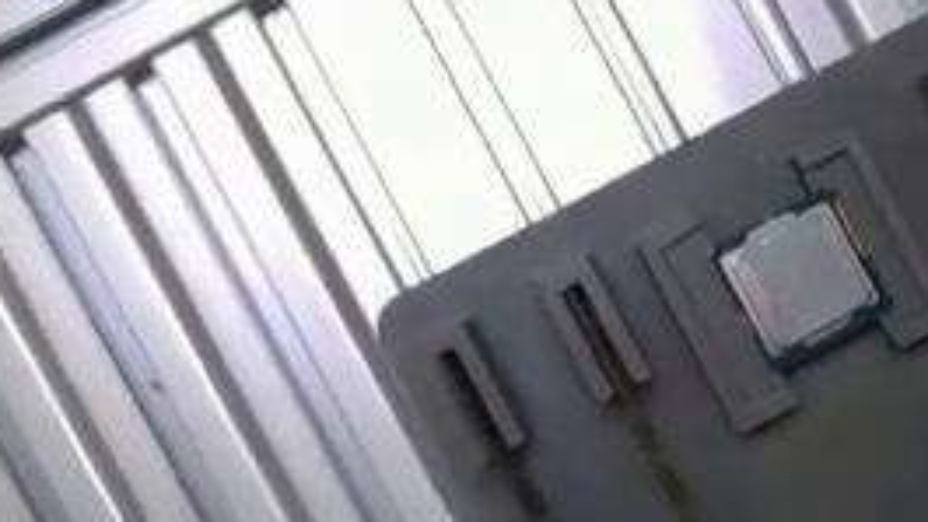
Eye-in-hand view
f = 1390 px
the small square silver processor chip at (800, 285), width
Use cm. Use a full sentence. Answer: The true width of the small square silver processor chip at (800, 285) is 3.4 cm.
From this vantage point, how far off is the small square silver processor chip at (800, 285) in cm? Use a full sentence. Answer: By my estimate, the small square silver processor chip at (800, 285) is 35.9 cm from the camera.
